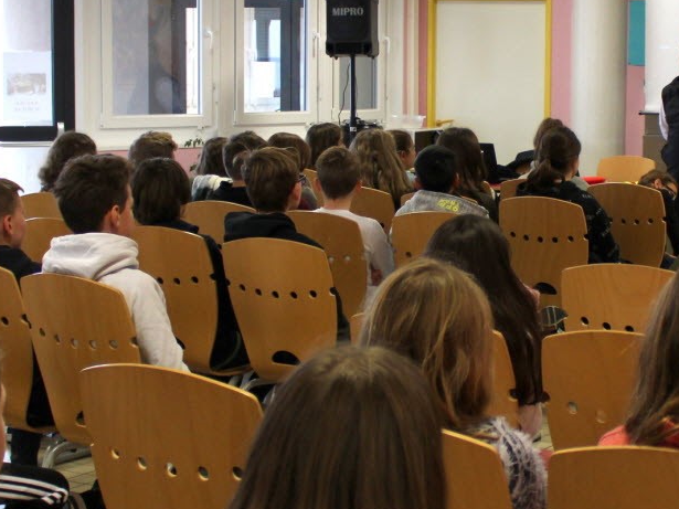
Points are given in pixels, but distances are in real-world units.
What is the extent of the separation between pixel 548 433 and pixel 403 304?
4122 millimetres

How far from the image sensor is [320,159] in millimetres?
5948

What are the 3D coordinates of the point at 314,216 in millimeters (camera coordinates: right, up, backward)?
(-91, 136, -5441)

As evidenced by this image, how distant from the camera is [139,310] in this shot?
13.8 feet

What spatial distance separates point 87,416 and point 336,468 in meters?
1.50

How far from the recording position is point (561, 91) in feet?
42.7

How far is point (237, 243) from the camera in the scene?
191 inches

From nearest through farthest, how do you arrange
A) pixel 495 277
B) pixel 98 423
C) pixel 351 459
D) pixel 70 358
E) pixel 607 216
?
pixel 351 459, pixel 98 423, pixel 495 277, pixel 70 358, pixel 607 216

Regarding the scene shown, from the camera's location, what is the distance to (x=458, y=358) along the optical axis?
2.37 metres

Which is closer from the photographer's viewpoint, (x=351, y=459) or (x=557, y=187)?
(x=351, y=459)

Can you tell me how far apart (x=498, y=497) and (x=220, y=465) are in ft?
1.85

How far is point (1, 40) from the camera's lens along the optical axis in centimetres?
1079

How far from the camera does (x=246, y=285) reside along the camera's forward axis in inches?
193

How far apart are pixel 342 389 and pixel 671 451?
78cm

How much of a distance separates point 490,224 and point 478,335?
1.15 m

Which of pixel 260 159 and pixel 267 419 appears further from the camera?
pixel 260 159

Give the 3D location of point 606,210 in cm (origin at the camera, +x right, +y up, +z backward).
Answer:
(121, 20, -674)

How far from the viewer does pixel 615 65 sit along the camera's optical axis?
39.9 feet

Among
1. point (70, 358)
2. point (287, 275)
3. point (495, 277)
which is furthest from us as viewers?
point (287, 275)

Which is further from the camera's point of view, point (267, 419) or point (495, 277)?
point (495, 277)

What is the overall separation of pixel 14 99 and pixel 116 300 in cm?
736

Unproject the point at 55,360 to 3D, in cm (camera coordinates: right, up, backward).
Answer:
(-76, -29, -404)

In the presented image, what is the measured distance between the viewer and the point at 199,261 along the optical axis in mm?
4951
